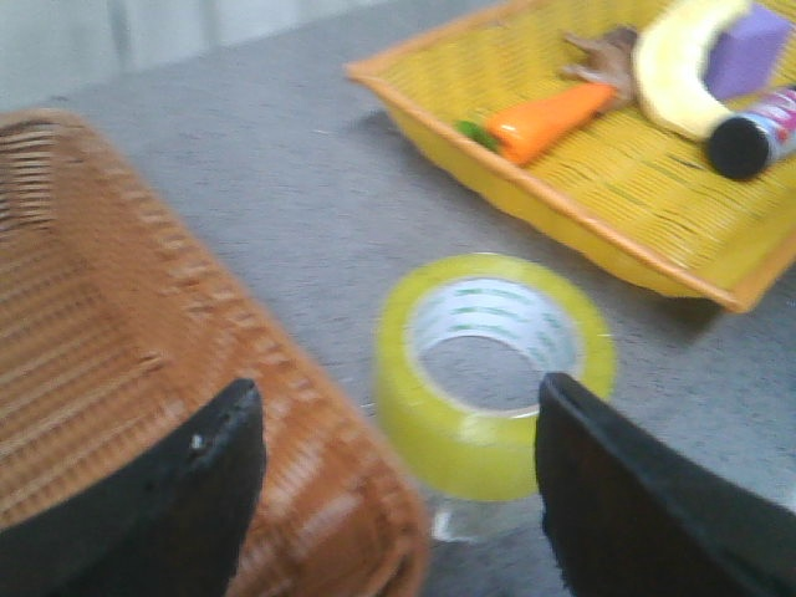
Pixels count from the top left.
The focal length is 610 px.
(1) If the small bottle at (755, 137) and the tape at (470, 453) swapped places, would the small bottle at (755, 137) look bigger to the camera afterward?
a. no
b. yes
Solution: b. yes
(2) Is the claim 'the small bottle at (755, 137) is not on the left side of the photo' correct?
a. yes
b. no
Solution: a. yes
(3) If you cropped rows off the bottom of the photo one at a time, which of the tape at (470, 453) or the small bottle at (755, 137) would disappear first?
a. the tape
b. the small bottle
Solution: a. the tape
